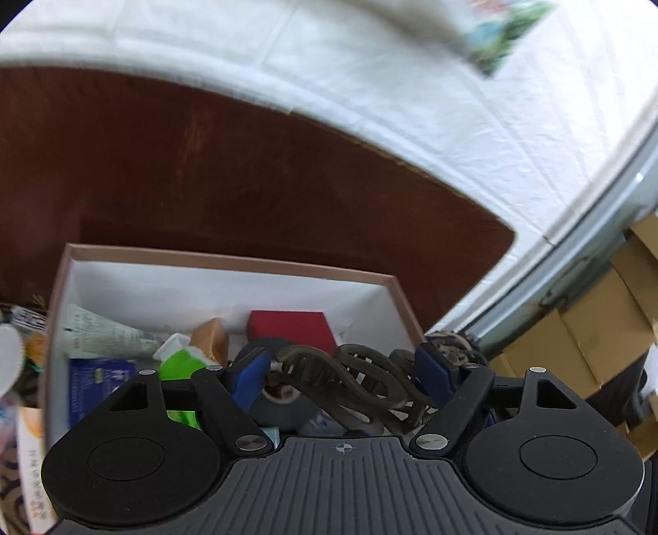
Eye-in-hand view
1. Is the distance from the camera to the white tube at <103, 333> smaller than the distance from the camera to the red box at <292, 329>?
Yes.
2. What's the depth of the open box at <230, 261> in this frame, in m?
Maybe 0.219 meters.
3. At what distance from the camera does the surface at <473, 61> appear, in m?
About 0.151 meters from the camera.
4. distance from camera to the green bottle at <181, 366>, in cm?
Its depth is about 16.4 centimeters.
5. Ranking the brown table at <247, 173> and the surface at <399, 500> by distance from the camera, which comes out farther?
It would be the brown table at <247, 173>.
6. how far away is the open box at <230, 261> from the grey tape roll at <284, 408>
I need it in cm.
I'd say 11.4 centimeters.
